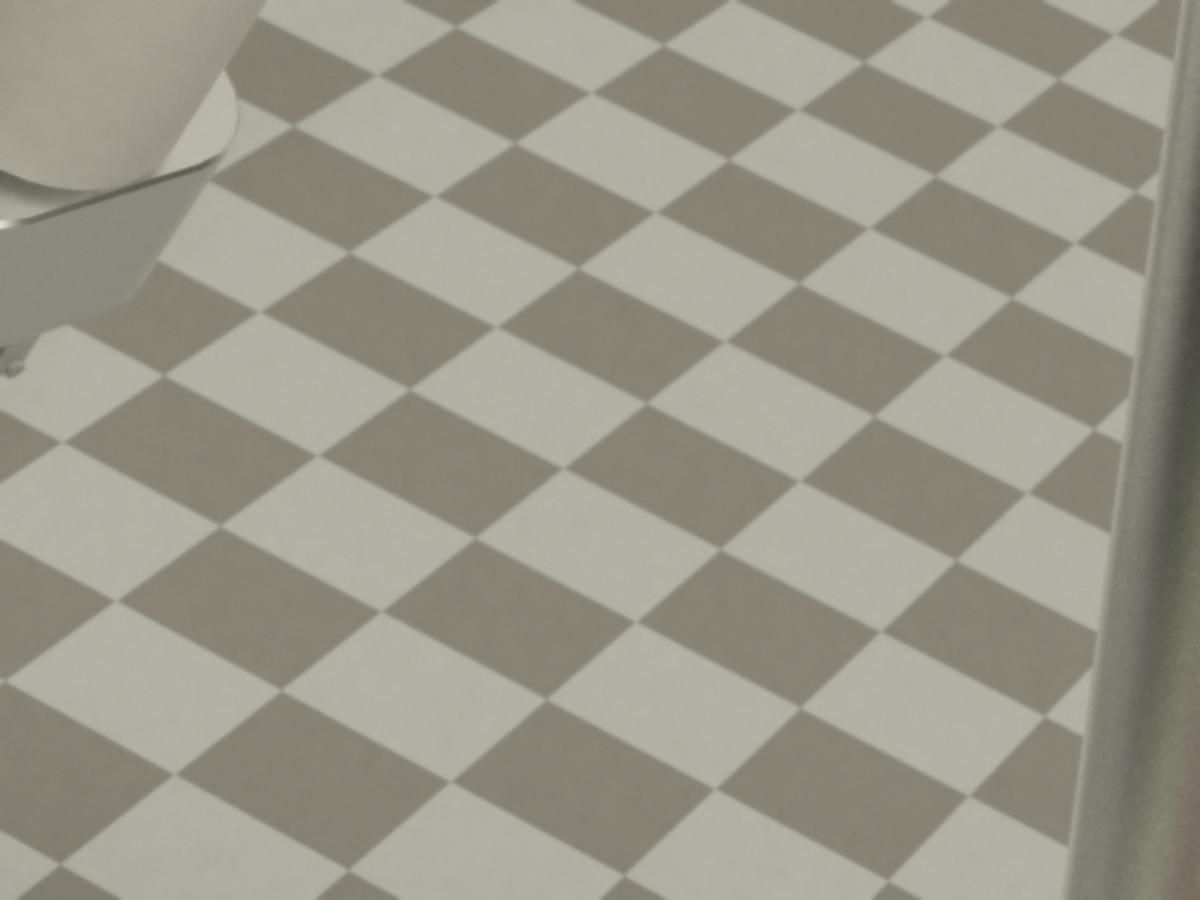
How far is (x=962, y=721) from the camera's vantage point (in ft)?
4.185

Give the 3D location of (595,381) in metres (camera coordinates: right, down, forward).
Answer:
(-0.001, -0.019, 1.373)

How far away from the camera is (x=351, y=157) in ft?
4.745

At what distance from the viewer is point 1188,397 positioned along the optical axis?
73.0 centimetres

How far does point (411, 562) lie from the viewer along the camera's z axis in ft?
4.177

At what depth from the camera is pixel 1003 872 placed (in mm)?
1223

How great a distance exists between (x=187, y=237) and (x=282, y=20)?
0.475ft

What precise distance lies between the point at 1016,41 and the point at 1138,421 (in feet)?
2.932

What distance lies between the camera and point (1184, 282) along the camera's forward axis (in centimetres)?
72.8

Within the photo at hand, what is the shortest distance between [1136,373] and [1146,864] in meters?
0.076

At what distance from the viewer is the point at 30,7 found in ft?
2.860

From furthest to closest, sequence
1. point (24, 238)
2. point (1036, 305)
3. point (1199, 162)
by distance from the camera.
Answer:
point (1036, 305) > point (24, 238) > point (1199, 162)

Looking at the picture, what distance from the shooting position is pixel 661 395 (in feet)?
4.515

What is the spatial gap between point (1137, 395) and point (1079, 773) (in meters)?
0.067

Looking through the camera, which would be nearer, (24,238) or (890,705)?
(24,238)

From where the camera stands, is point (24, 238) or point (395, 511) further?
point (395, 511)

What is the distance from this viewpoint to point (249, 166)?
56.16 inches

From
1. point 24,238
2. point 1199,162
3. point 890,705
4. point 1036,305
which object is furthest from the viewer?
point 1036,305

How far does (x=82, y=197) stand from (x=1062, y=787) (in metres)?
0.433

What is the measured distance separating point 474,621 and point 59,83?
397 millimetres

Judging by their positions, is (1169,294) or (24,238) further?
(24,238)

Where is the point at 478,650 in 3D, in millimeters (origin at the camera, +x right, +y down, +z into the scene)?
(-31, 51, 1247)

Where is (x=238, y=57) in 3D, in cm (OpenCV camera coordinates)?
(-10.9, -11.8, 148.1)
